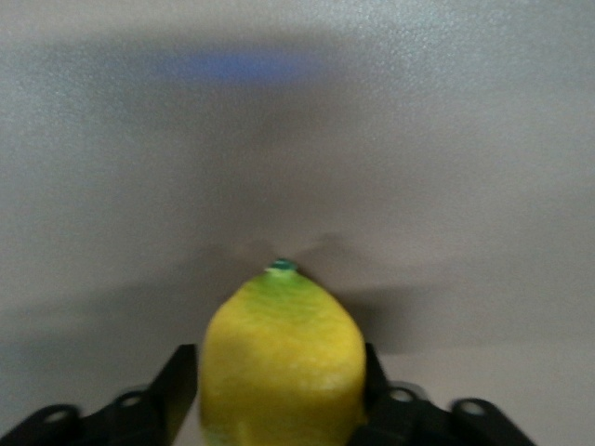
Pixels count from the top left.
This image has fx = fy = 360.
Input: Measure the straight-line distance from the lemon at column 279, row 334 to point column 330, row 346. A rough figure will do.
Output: 2 cm
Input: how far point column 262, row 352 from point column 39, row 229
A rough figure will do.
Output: 10 cm
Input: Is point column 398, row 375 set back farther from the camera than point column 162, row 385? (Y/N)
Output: Y
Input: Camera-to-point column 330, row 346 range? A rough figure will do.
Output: 12 cm
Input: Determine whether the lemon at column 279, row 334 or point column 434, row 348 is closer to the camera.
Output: the lemon at column 279, row 334
